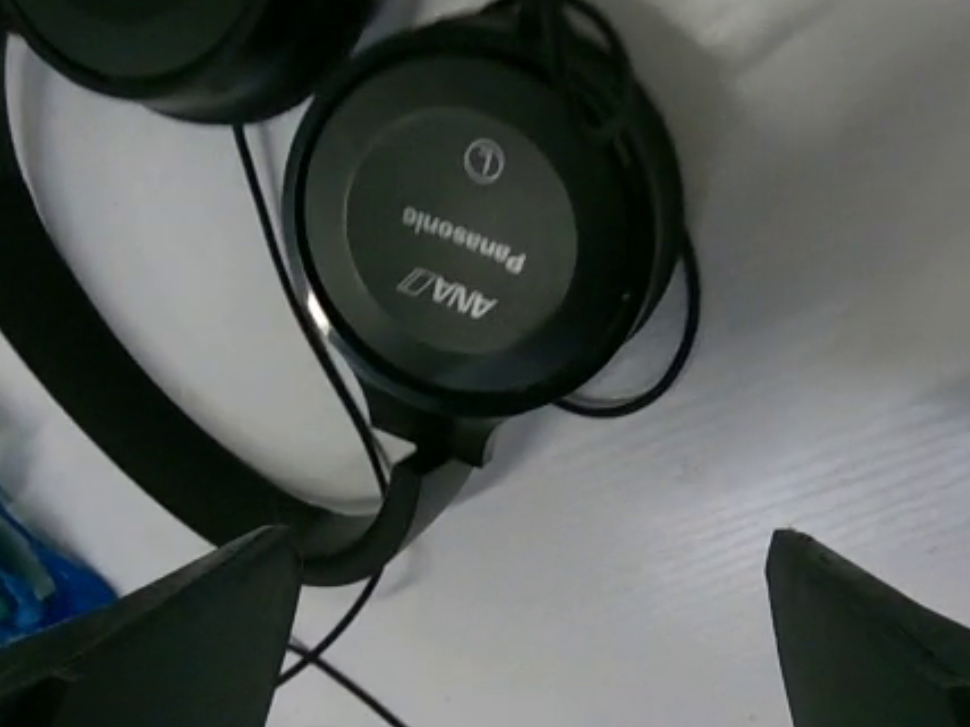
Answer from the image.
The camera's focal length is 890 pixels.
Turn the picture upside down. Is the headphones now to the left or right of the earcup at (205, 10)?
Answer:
Left.
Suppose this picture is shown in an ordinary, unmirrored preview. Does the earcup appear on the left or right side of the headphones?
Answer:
Left.
